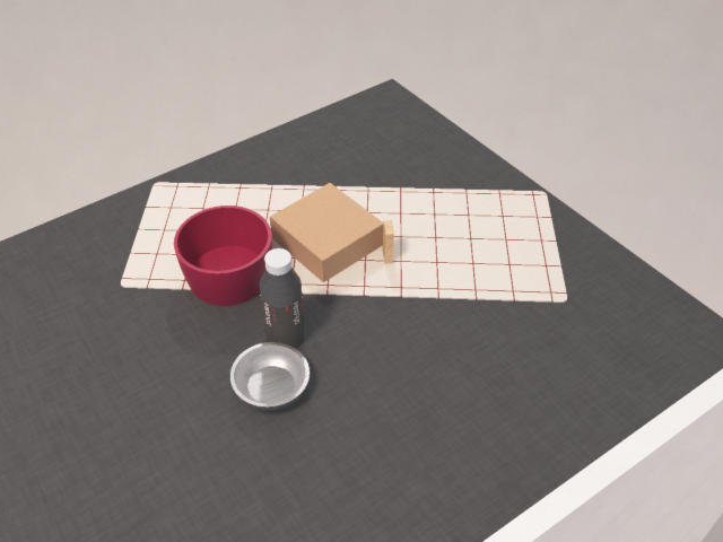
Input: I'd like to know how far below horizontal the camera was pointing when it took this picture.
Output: 46 deg
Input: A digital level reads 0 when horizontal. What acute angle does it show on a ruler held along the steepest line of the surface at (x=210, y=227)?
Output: 84 deg
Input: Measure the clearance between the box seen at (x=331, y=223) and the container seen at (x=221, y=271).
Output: 1 inch
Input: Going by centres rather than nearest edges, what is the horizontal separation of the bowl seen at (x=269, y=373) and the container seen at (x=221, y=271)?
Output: 8 inches
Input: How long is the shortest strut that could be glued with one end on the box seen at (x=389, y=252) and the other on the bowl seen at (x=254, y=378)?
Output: 8 inches
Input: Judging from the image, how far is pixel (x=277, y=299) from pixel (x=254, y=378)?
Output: 4 inches
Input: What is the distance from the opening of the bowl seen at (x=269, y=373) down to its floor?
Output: 1 inch
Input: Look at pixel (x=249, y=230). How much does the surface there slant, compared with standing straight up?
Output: 7 deg
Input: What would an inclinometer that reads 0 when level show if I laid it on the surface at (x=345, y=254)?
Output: 89 deg
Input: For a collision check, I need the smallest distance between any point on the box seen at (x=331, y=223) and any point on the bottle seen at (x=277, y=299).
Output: 3 inches
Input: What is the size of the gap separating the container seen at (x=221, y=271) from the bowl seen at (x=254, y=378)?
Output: 3 inches
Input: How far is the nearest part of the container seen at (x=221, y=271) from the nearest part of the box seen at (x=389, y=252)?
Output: 6 inches
